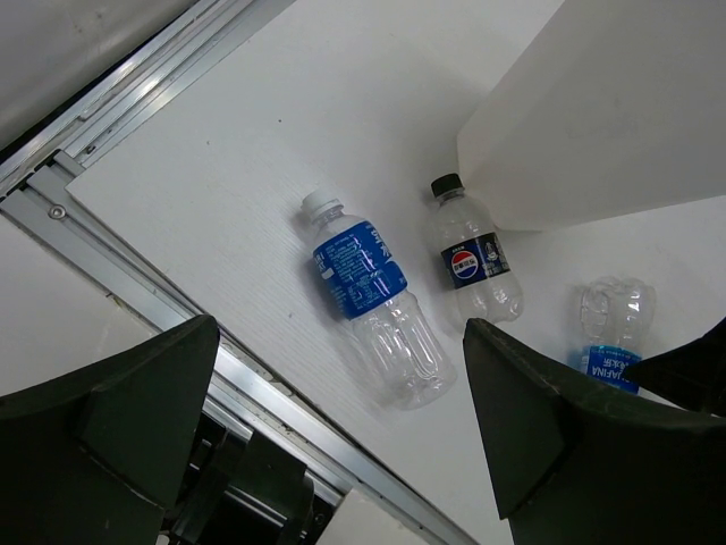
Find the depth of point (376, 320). About 38 centimeters.
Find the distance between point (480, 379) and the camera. About 13 centimeters.
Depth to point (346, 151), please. About 45 centimeters.
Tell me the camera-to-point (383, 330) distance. About 38 centimeters.
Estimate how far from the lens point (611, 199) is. About 36 centimeters.
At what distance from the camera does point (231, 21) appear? About 45 centimeters.
